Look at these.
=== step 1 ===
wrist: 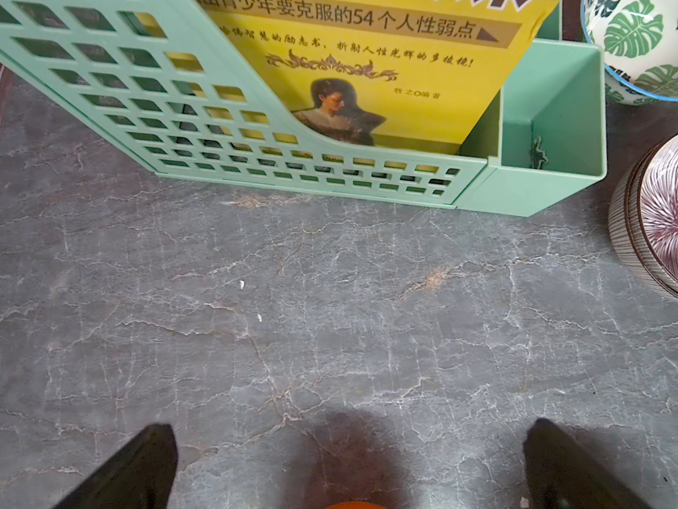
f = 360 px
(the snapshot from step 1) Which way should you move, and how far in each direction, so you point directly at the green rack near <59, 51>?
left 13 centimetres / up 8 centimetres
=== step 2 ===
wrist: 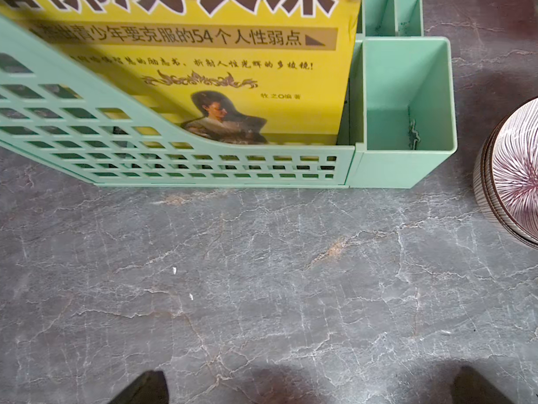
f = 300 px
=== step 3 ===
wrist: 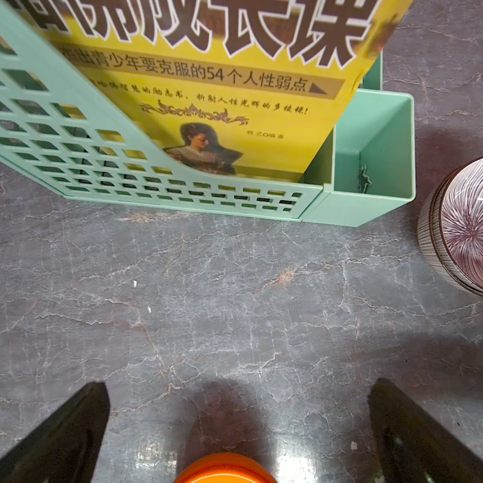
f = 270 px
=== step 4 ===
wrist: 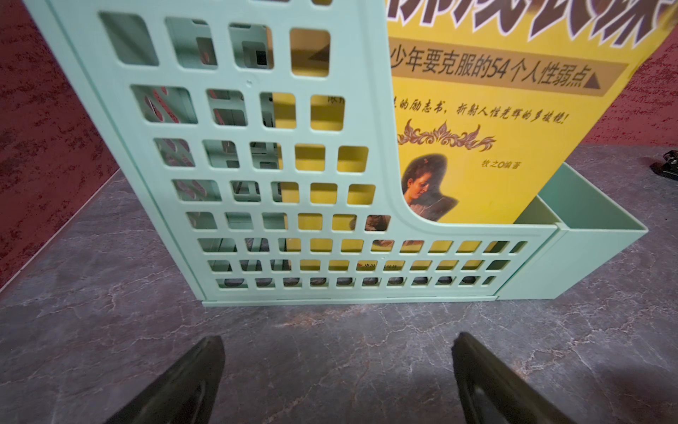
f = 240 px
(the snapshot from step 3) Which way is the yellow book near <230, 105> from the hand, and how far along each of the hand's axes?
left 0 centimetres / up 8 centimetres / forward 10 centimetres
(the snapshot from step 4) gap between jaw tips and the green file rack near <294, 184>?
about 7 centimetres
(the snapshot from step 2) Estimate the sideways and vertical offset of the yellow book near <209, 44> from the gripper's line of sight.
left 5 centimetres / up 9 centimetres
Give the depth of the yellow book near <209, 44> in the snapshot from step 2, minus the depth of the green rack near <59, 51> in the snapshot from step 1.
-3 centimetres
